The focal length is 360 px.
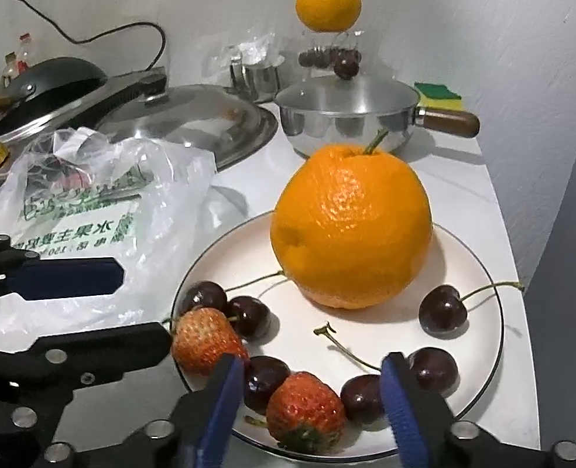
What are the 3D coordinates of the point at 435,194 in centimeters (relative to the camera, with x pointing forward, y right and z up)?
(33.0, 14.2, 4.1)

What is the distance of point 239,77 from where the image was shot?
577 millimetres

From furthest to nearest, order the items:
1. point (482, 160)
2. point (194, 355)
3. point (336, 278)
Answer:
point (482, 160), point (336, 278), point (194, 355)

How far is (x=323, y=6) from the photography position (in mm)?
430

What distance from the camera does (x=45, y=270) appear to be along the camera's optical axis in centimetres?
13.7

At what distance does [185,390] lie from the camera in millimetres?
191

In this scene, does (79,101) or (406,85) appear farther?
(79,101)

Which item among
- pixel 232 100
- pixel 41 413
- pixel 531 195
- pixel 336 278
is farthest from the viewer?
pixel 531 195

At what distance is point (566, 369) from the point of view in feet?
1.139

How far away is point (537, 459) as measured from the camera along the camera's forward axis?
0.191ft

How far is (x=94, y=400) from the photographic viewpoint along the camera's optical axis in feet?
0.611

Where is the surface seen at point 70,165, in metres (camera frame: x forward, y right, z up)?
(0.366, -0.257, 0.086)

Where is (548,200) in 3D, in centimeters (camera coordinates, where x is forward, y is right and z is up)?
(62.2, 55.3, 8.6)

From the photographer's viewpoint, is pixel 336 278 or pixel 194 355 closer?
pixel 194 355

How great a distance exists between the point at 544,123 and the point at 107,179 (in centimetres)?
72.2

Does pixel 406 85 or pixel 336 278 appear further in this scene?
pixel 406 85

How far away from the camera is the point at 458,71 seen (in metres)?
0.556

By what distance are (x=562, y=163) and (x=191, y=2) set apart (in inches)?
32.41

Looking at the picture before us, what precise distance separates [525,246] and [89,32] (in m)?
1.184

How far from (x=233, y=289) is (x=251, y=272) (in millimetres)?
19

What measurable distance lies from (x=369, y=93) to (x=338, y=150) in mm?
262

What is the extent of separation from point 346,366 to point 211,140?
330mm

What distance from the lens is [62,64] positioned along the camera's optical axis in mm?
591
